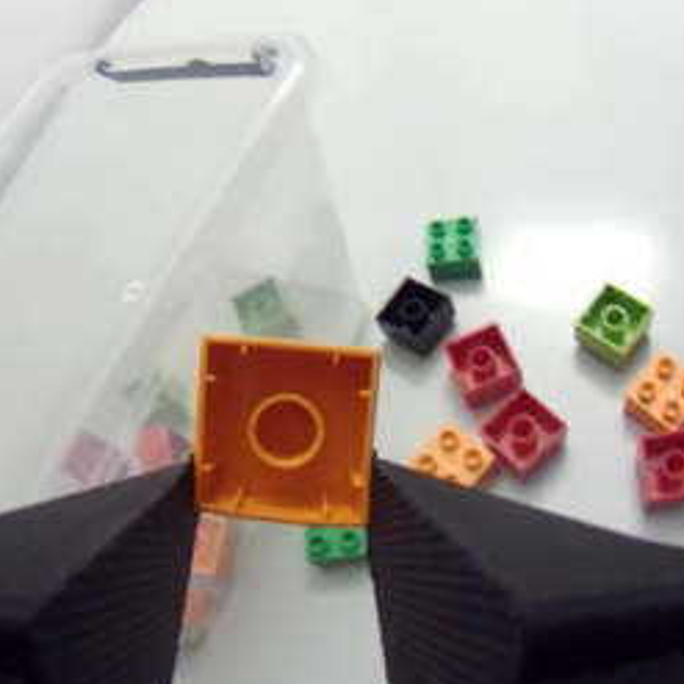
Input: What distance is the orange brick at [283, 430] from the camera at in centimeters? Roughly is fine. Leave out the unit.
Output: 11
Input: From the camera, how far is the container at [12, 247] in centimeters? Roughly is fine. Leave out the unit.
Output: 33
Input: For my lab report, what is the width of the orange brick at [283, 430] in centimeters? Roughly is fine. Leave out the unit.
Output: 3
